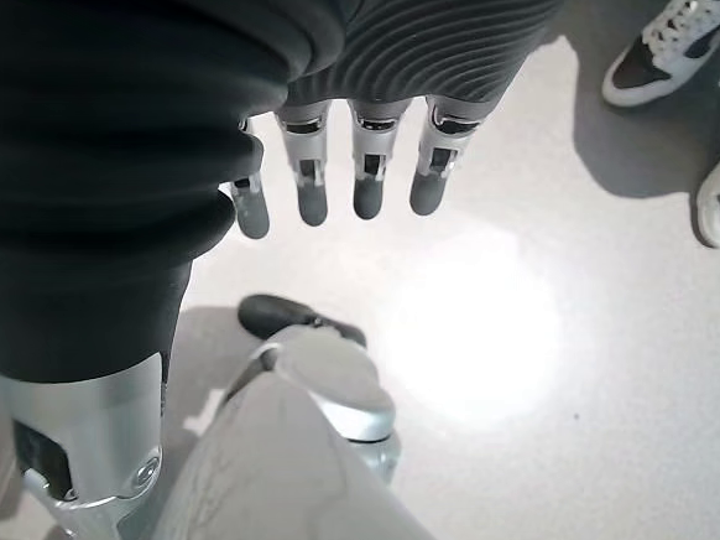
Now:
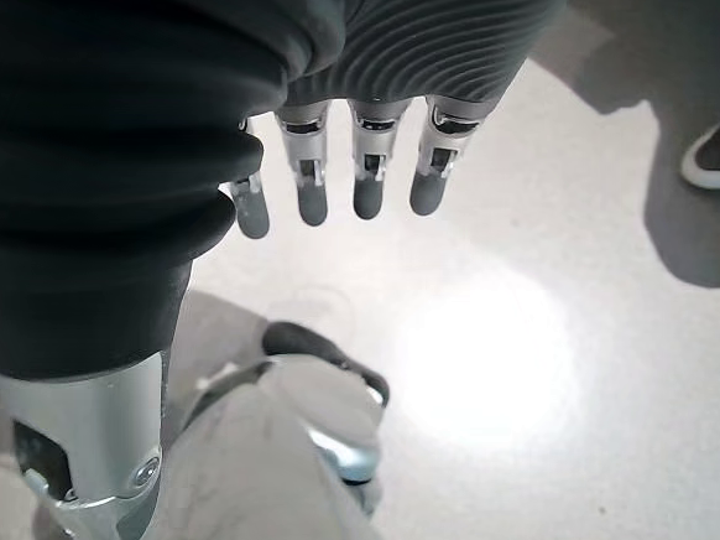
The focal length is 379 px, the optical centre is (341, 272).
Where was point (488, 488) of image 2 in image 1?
[469, 414]
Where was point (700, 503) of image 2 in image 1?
[665, 396]
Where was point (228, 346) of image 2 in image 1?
[207, 324]
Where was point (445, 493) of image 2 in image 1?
[432, 426]
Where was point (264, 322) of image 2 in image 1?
[238, 297]
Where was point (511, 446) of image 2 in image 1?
[485, 372]
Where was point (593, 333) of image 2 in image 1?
[543, 257]
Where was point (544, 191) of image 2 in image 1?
[480, 133]
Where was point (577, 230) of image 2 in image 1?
[515, 165]
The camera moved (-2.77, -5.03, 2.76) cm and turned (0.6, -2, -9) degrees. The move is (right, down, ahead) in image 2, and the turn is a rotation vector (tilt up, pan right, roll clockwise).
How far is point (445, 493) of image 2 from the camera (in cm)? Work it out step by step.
In image 1: (432, 426)
Lens distortion: small
With the camera's turn undone = (432, 426) rotated by (-0.6, 2, 9) degrees = (421, 445)
Shift in y = 445 - 493 = -48 px
Pixels from centre = 445 - 272 = 173 px
Depth = (focal length * move down - pixels from centre * move ahead) / shift = (379 * (-5.03) - 173 * 2.76) / (-48) = (-1906.37 - 477.48) / (-48) = -2383.85 / (-48) = 49.7 cm
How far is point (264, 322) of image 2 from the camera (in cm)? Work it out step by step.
In image 1: (238, 297)
Lens distortion: small
With the camera's turn undone = (238, 297) rotated by (-0.6, 2, 9) degrees = (249, 285)
Shift in y = 285 - 322 = -37 px
Pixels from centre = 285 - 272 = 13 px
Depth = (focal length * move down - pixels from centre * move ahead) / shift = (379 * (-5.03) - 13 * 2.76) / (-37) = (-1906.37 - 35.88) / (-37) = -1942.25 / (-37) = 52.5 cm
